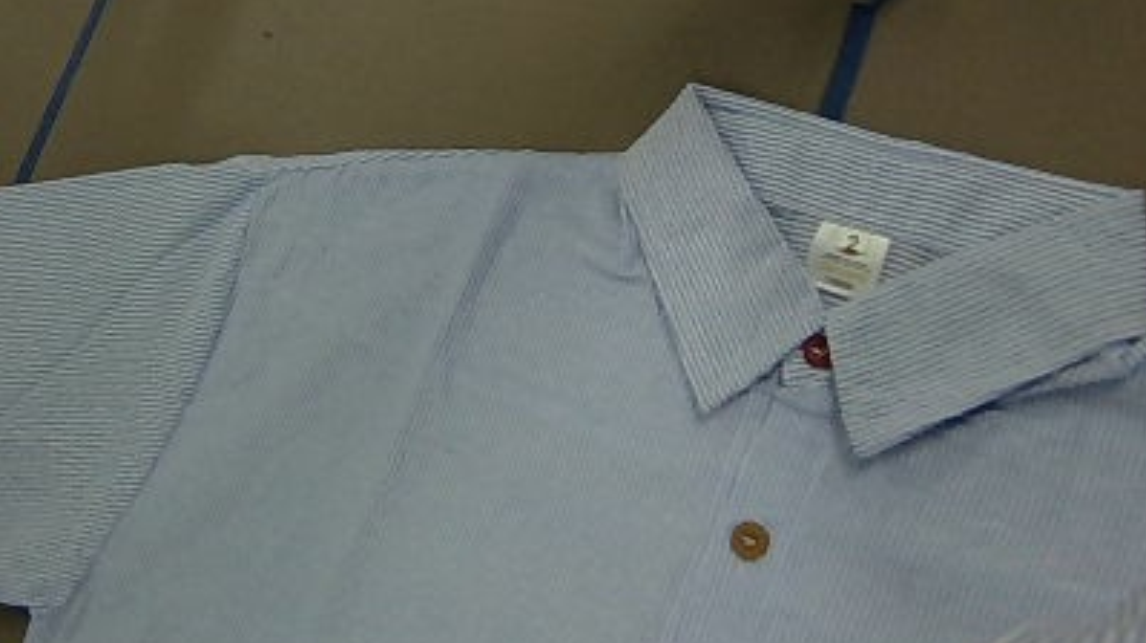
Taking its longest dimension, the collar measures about 16 centimeters.
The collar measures 11 centimeters across.
